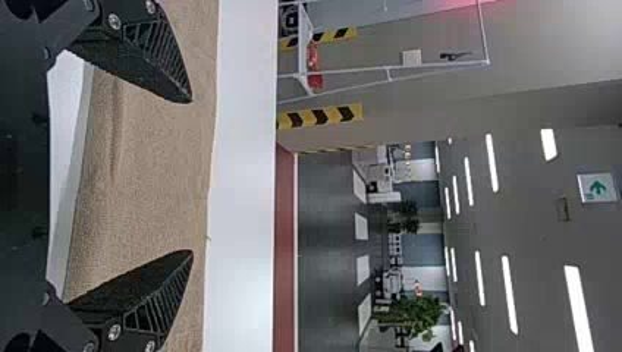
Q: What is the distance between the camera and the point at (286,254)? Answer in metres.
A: Maybe 2.892m.
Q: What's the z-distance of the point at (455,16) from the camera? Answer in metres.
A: Approximately 2.154m.
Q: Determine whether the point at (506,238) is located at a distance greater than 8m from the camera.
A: No
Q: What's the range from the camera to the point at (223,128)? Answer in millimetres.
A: 462mm from the camera.
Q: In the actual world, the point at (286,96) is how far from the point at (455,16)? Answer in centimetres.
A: The distance is about 128.3cm.
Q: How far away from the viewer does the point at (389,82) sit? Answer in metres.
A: About 2.190m from the camera.
